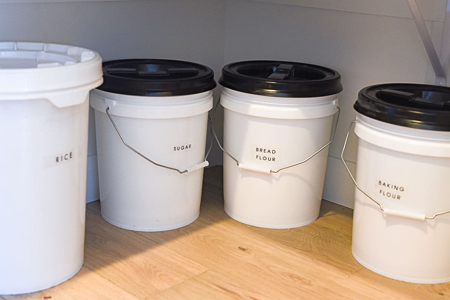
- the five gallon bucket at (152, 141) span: 0.4 m
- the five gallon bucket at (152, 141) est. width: 0.3 m
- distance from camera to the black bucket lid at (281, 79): 2.2 m
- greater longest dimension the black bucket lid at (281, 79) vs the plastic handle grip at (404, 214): The black bucket lid
